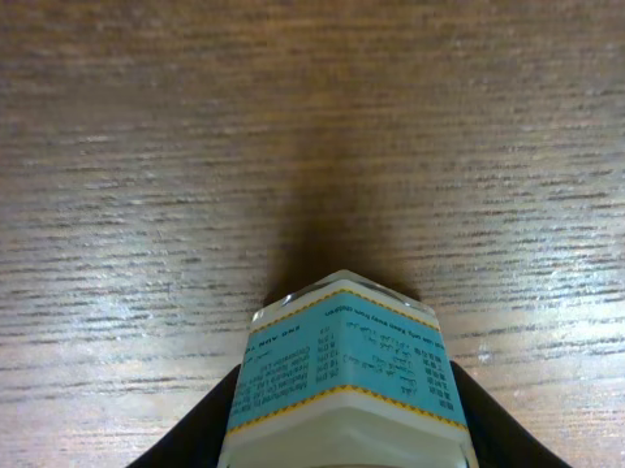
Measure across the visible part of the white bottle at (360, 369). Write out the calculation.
Actual span ~ 3.7 cm
Edges: (241, 369), (449, 369)
Span in the image = 449 - 241 = 208 px
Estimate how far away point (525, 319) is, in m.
0.10
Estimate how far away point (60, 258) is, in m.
0.09
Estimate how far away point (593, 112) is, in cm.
7.4
